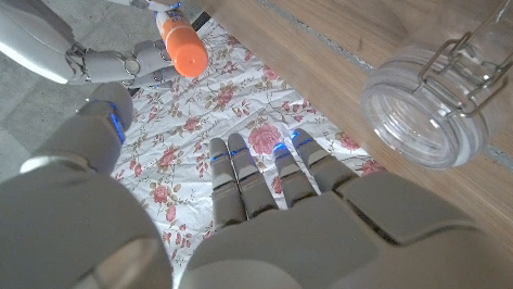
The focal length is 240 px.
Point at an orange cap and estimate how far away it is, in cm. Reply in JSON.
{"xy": [186, 48], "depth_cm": 17.3}
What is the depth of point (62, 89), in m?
0.820
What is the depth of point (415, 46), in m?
0.142
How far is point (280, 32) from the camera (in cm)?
44.9
